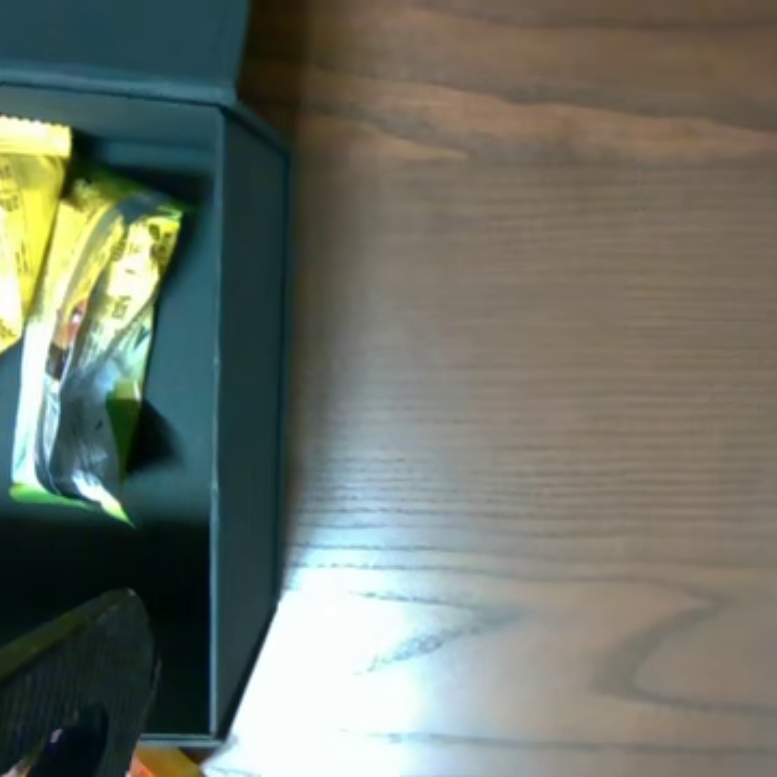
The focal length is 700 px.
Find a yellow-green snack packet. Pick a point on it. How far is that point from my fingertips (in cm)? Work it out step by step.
Where the fingertips would meet: pixel (477, 642), depth ≈ 9.5 cm
Yellow-green snack packet: pixel (85, 352), depth ≈ 22.4 cm
Forward = object depth - fingertip depth = 22.4 - 9.5 = 12.9 cm
Right of the fingertips ≈ -12.7 cm
Down from the fingertips ≈ -4.5 cm
Straight-line distance = √(forward² + right² + down²) = √(12.9² + (-12.7)² + (-4.5)²) = 18.7 cm
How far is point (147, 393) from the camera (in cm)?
25.9
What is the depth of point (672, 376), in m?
0.277
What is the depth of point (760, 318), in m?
0.275
